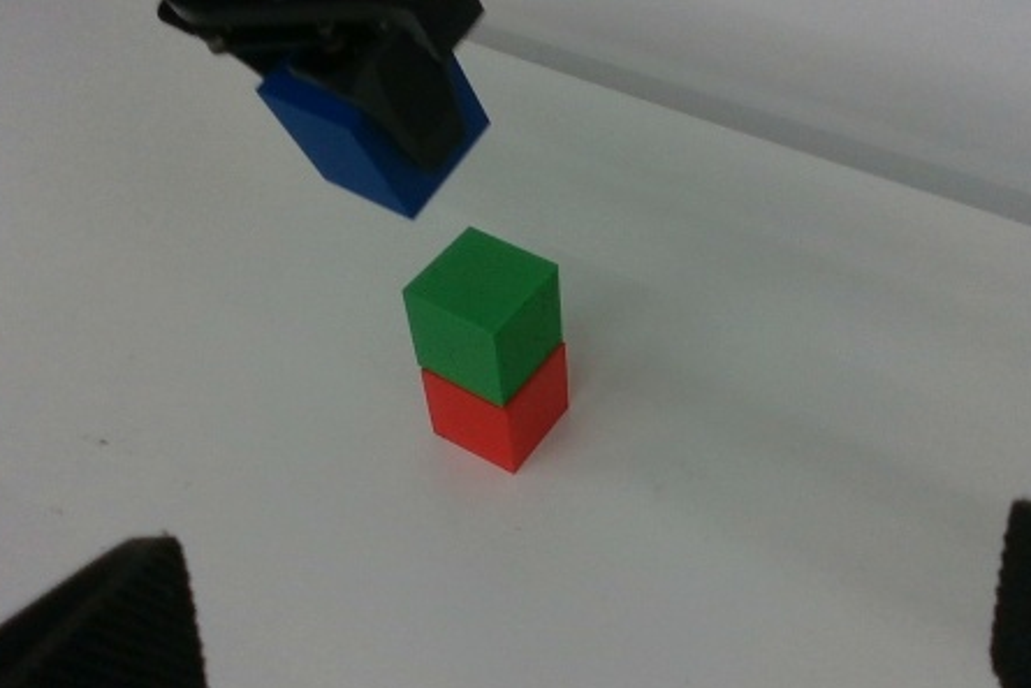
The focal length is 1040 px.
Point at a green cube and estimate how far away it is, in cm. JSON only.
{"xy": [483, 295], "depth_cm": 44.6}
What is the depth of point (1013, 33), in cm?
62.1
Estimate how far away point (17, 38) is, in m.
0.777
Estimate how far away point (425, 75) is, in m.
0.320
